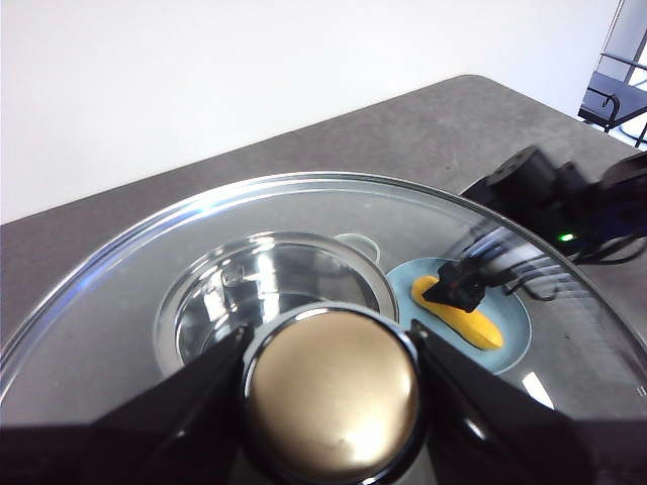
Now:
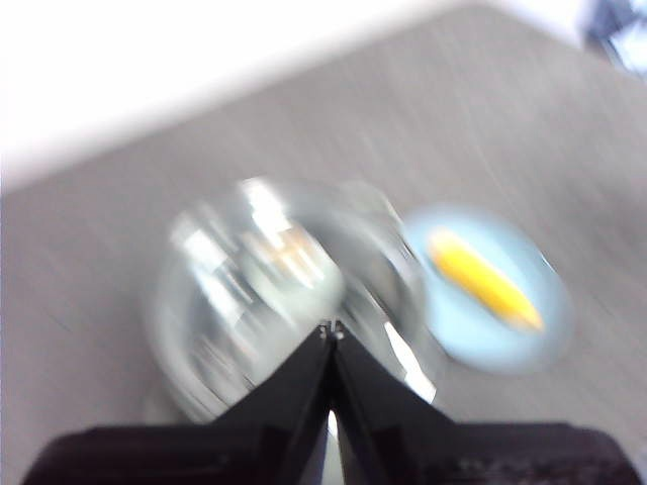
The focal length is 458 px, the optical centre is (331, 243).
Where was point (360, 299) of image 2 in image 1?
hidden
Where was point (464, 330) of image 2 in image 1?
hidden
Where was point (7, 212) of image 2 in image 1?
[27, 234]
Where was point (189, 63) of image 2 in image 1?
[202, 109]
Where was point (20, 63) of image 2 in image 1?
[52, 102]
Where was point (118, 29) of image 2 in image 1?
[141, 77]
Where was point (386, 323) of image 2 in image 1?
hidden
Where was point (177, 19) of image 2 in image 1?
[194, 71]
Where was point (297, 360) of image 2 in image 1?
on the gripper
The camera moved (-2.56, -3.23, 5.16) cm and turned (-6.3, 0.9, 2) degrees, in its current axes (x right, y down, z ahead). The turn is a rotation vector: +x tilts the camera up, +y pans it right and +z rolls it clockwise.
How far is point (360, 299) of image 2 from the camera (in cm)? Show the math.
In image 1: hidden, so can't triangulate
Estimated depth ≈ 51.4 cm
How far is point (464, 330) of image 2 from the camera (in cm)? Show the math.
In image 1: hidden, so can't triangulate
Estimated depth ≈ 53.4 cm
